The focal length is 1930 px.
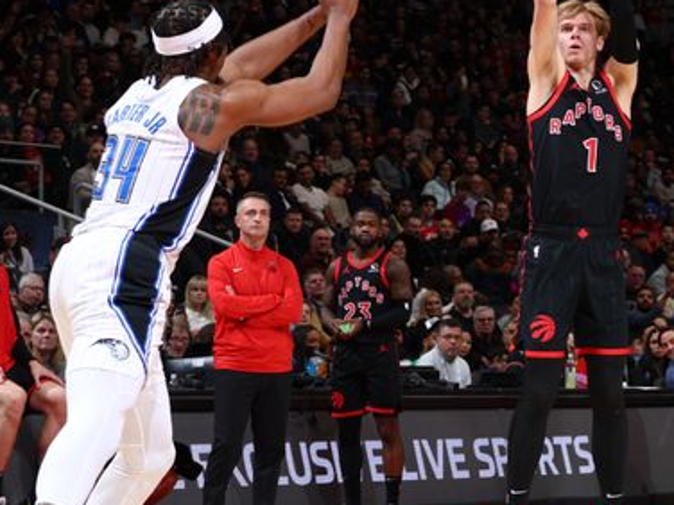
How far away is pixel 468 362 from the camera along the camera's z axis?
16133 millimetres

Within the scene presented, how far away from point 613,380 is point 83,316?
2.44 meters

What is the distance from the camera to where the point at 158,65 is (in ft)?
21.5

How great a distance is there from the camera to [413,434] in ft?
46.5

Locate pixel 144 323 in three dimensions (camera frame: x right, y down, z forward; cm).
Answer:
(-60, 22, 611)

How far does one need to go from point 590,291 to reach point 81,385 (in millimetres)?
2319

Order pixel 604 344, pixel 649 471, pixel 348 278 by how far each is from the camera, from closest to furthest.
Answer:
pixel 604 344
pixel 348 278
pixel 649 471

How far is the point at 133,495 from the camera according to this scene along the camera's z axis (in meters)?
6.33

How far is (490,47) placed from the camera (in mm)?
25417

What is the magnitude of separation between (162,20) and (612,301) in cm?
219

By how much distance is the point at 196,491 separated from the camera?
13.1 m

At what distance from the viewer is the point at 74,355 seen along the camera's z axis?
609 centimetres

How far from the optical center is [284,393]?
1198 cm

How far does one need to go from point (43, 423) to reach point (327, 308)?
342 centimetres

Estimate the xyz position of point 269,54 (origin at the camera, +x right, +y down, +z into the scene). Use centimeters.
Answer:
(-23, -67, 658)

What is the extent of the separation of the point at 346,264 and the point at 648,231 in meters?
8.70

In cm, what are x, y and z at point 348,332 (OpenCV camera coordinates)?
(8, 54, 1300)

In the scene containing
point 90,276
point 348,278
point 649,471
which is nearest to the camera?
point 90,276

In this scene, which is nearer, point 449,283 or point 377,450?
point 377,450

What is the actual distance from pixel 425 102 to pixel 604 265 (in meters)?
15.4

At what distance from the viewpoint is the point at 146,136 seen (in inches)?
247

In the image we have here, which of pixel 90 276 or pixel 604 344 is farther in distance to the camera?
pixel 604 344
